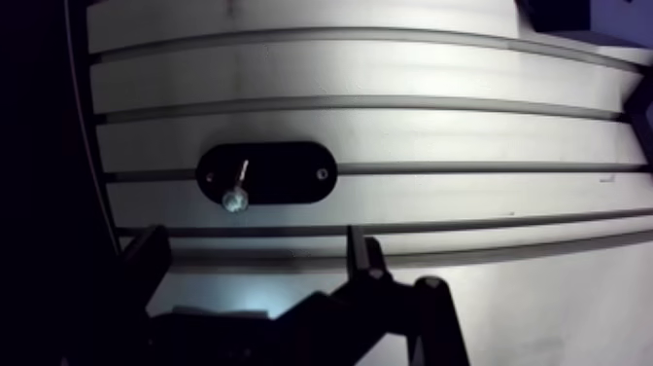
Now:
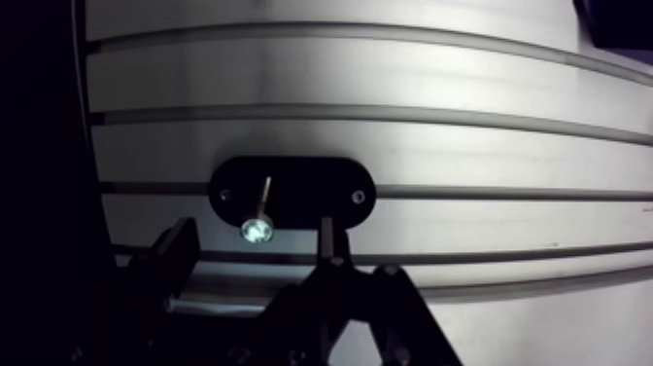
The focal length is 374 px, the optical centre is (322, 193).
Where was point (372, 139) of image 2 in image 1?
[333, 125]
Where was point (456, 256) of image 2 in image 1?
[417, 226]
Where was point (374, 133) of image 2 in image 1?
[335, 120]
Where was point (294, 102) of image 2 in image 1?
[266, 97]
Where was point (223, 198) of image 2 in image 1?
[209, 180]
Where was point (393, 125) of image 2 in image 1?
[351, 111]
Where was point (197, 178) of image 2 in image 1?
[187, 165]
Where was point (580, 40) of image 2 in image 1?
[520, 26]
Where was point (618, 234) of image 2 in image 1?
[576, 203]
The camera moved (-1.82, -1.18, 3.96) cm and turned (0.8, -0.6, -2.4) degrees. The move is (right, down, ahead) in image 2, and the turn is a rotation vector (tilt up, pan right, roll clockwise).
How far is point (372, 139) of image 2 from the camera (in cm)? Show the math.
Same point in image 1: (333, 125)
Lens distortion: small
With the camera's turn undone = (333, 125) rotated by (-0.8, 0.6, 2.4) degrees = (340, 131)
Shift in x = 340 - 372 = -32 px
Pixels from centre = 340 - 322 = 18 px
Depth = (focal length * move right - pixels from centre * move ahead) / shift = (374 * (-1.82) - 18 * 3.96) / (-32) = (-680.68 - 71.28) / (-32) = -751.96 / (-32) = 23.5 cm
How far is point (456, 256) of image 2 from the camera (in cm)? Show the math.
Same point in image 1: (417, 226)
Lens distortion: too large to triangulate
Depth by eye: about 25.7 cm
